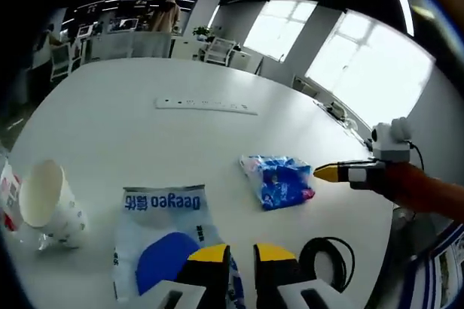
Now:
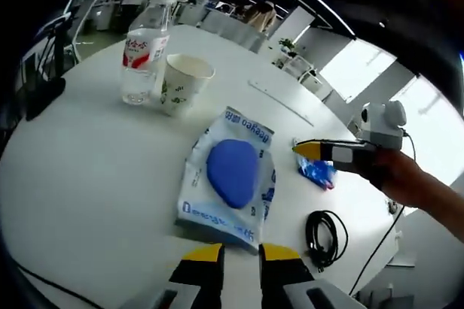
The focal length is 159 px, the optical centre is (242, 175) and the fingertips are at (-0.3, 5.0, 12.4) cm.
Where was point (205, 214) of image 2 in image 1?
out of view
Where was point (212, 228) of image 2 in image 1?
out of view
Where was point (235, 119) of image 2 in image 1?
[141, 204]
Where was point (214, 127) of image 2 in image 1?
[120, 243]
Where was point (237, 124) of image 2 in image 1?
[147, 210]
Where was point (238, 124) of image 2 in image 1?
[148, 209]
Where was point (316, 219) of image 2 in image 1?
[313, 251]
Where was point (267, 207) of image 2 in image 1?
[242, 305]
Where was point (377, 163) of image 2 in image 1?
[388, 178]
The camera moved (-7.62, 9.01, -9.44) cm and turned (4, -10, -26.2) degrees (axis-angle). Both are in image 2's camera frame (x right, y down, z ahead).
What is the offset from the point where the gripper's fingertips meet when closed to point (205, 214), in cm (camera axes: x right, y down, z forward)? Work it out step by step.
Match in image 1: out of view, so can't triangulate
Depth ≈ 14.8 cm
Right of the camera ≈ -3.6 cm
Down from the camera ≈ 3.8 cm
From the fingertips = (right, down, depth) - fingertips = (-3.6, 3.8, 14.8) - (-0.3, 5.0, 12.4) = (-3.3, -1.2, 2.4) cm
Between the fingers? no
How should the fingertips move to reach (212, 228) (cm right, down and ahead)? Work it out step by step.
Match in image 1: out of view, so can't triangulate
Depth ≈ 14.2 cm
Right of the camera ≈ -2.8 cm
Down from the camera ≈ 5.0 cm
From the fingertips = (right, down, depth) - fingertips = (-2.8, 5.0, 14.2) - (-0.3, 5.0, 12.4) = (-2.5, 0.0, 1.8) cm
Between the fingers? no
